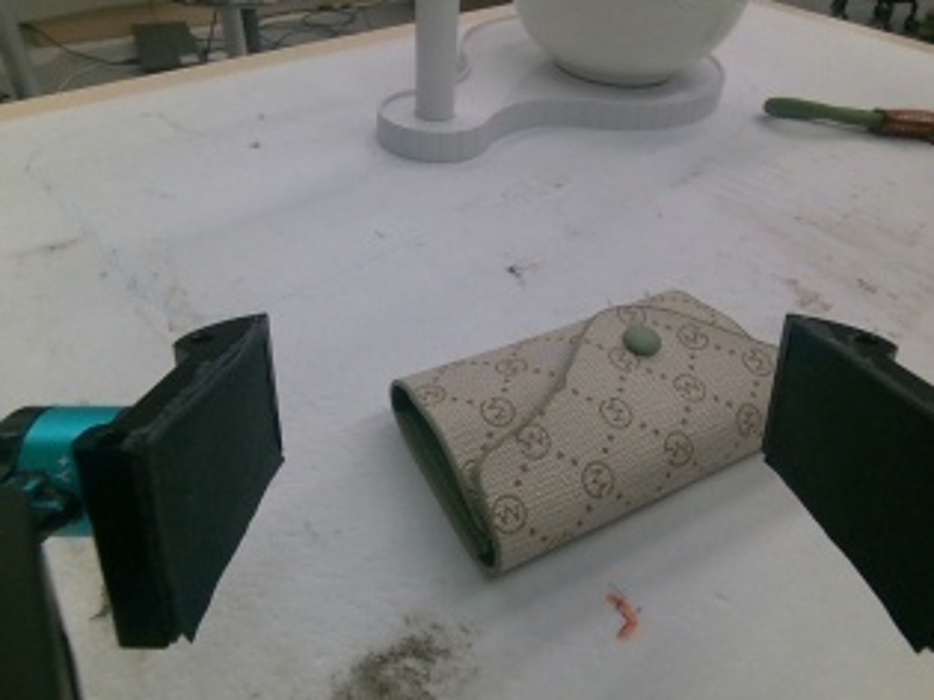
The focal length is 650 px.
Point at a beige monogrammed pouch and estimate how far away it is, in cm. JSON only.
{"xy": [564, 425], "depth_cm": 15.7}
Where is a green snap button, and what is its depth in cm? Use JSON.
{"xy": [641, 339], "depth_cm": 17.8}
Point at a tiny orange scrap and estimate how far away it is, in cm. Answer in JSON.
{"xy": [615, 597], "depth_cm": 15.7}
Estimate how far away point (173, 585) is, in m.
0.07
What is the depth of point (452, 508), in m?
0.17
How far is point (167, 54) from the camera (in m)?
2.01
